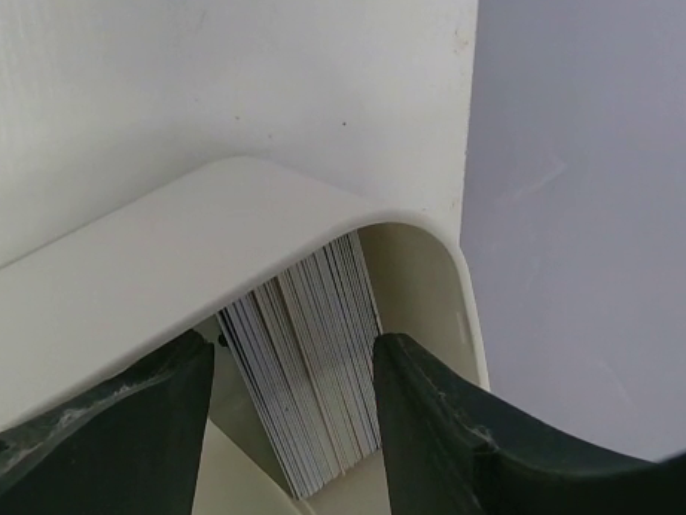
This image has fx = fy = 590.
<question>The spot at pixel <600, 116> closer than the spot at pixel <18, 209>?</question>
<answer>no</answer>
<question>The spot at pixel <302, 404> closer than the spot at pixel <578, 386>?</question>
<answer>yes</answer>
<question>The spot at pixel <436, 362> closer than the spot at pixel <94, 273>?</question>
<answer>yes</answer>
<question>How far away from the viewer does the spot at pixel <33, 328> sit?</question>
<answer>12.4 centimetres</answer>
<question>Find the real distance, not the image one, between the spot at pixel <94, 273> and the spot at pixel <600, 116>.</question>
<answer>19.6 centimetres</answer>
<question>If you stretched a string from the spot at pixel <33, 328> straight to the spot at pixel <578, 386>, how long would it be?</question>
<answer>23.8 centimetres</answer>
